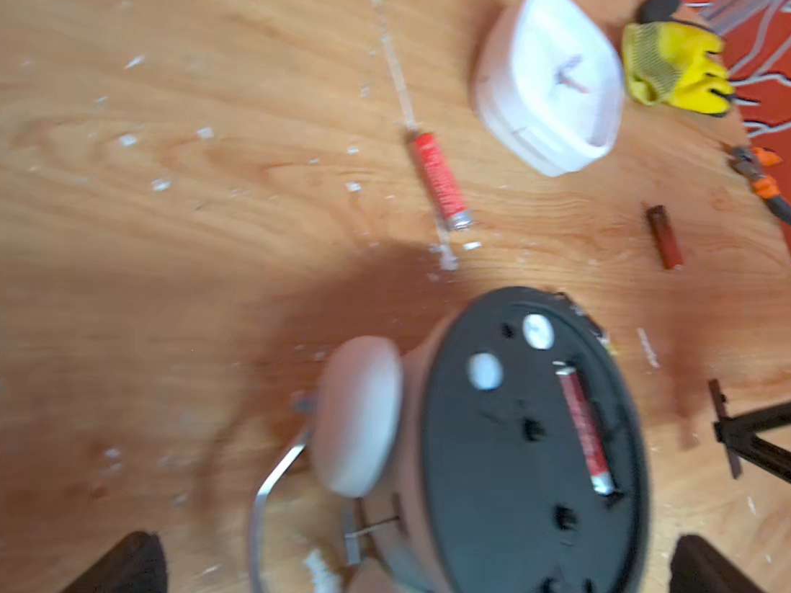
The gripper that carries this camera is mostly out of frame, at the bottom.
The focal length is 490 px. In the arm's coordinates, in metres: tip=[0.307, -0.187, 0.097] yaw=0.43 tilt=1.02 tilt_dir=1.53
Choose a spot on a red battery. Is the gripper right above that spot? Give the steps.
Red battery: pixel (443, 184)
Where the gripper would land: (272, 537)
Gap right in the picture ≈ 0.065 m
Gap up in the picture ≈ 0.149 m
Picture right, in the arm's axes = (cos(yaw), sin(yaw)) = (cos(0.43), sin(0.43)) = (0.909, 0.417)
Picture up, in the arm's axes = (-sin(yaw), cos(yaw)) = (-0.417, 0.909)
Move = gap right * picture right + gap up * picture up = 0.065 * (0.909, 0.417) + 0.149 * (-0.417, 0.909) = (-0.003, 0.163) m
New position = tip + move = (0.307, -0.187) + (-0.003, 0.163) = (0.304, -0.024) m
Distance to move = sqrt((-0.003)^2 + 0.163^2) = 0.163 m
Lined up (within 0.02 m)? 0.163 >= 0.02, so no
